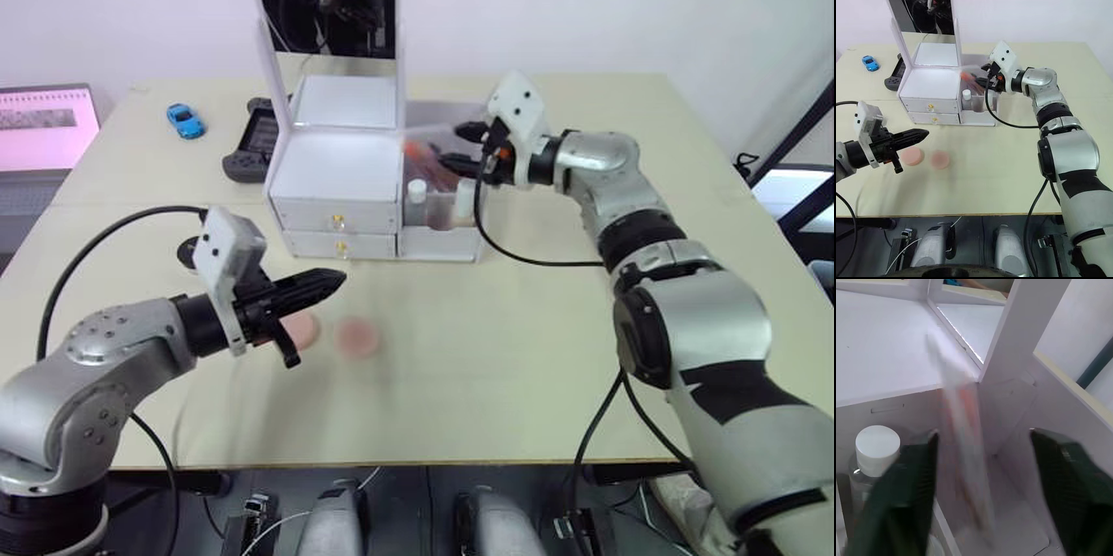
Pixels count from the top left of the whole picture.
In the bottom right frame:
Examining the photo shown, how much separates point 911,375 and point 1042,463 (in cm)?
9.7

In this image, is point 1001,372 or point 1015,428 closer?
point 1001,372

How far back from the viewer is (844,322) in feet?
0.551

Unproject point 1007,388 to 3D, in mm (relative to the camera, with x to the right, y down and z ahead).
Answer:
(26, -23, 185)

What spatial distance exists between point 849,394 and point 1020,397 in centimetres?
13.8

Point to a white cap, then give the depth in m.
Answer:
(875, 452), 0.113 m

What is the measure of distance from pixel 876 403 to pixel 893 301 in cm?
14.8

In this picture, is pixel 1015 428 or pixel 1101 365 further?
pixel 1101 365

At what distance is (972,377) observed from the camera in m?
0.158

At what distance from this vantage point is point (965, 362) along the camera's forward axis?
170 millimetres

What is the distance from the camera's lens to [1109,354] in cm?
62.7

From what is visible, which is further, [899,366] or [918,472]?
[899,366]

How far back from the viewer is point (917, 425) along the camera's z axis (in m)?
0.152

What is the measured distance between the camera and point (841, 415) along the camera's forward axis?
115 mm

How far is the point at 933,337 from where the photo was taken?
0.617 ft

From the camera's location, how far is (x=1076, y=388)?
0.187m

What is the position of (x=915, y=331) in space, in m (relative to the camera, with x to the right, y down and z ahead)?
(-0.049, -0.072, 0.188)

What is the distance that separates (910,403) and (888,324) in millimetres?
90
